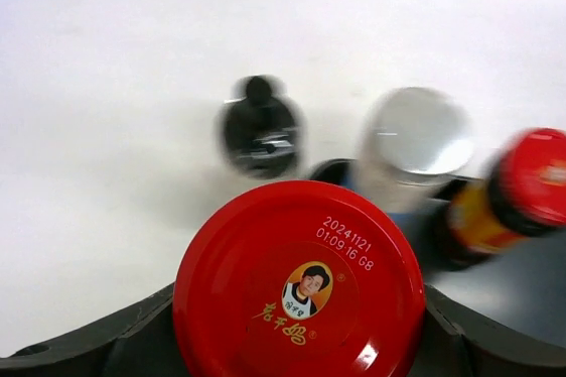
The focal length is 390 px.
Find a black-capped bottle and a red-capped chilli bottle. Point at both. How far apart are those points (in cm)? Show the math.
Black-capped bottle: at (260, 138), depth ~ 25.3 cm
Red-capped chilli bottle: at (539, 183), depth ~ 24.2 cm
Difference across the image ~ 17.7 cm
Depth difference = 25.3 - 24.2 = 1.1 cm
Straight-line distance = sqrt(difference across the image**2 + depth difference**2) = sqrt(17.7**2 + 1.1**2) = 17.7 cm
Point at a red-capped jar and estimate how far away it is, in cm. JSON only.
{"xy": [299, 304], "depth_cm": 9.9}
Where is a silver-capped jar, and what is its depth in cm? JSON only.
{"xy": [413, 138], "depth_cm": 22.5}
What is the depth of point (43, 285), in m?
0.32
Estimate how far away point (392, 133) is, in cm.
22.5
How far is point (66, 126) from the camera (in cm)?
36.6
